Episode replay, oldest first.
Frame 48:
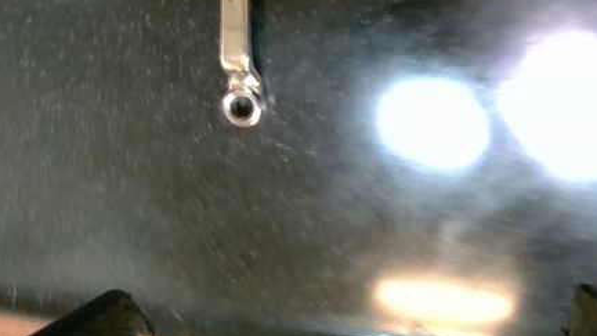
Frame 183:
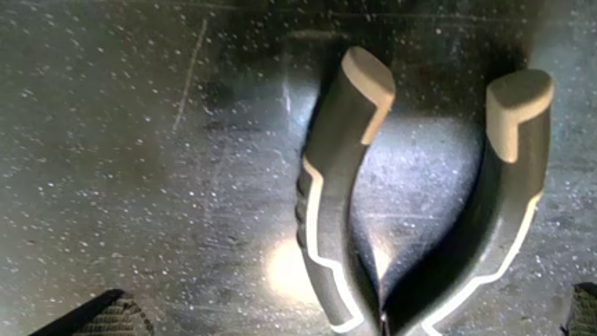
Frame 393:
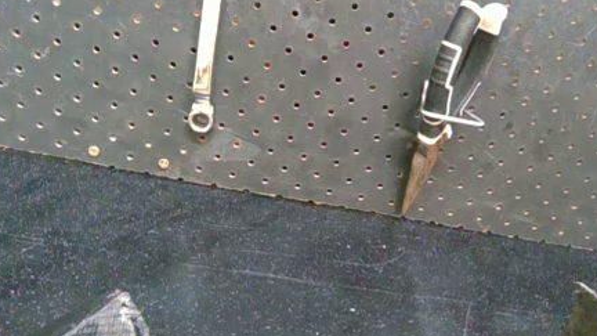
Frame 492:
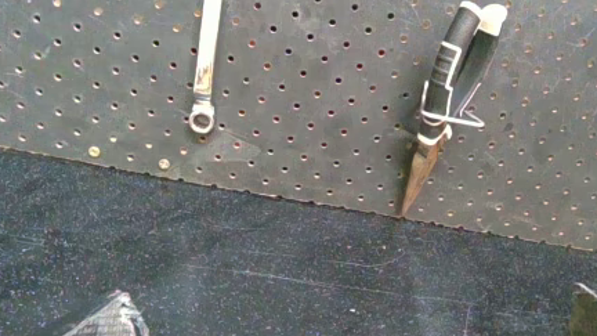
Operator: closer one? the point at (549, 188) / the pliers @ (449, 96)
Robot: the pliers @ (449, 96)
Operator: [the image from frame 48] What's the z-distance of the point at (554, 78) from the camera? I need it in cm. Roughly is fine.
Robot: about 19 centimeters
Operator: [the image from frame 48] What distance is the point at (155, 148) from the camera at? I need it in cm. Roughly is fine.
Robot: about 26 centimeters
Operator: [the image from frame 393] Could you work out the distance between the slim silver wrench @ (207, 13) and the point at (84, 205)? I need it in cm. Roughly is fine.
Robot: about 16 centimeters
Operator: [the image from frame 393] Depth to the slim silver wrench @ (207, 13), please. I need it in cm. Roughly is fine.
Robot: about 30 centimeters
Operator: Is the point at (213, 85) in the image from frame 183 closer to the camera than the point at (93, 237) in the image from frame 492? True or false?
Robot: true
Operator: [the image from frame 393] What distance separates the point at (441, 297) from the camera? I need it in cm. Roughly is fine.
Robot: about 31 centimeters
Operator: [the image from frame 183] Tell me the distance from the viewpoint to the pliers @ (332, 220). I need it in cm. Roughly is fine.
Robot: about 11 centimeters
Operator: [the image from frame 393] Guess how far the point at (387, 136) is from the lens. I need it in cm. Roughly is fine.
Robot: about 34 centimeters
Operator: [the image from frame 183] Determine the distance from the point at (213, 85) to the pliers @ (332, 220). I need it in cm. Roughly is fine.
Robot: about 4 centimeters
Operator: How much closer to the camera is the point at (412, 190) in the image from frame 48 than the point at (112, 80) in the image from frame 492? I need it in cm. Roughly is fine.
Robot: 11 centimeters
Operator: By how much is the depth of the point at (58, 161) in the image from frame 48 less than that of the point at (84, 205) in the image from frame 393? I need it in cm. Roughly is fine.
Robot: 5 centimeters
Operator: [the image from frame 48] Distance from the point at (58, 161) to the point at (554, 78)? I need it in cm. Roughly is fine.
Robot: about 27 centimeters
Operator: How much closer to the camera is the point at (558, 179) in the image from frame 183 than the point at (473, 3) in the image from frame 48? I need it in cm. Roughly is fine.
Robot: 7 centimeters
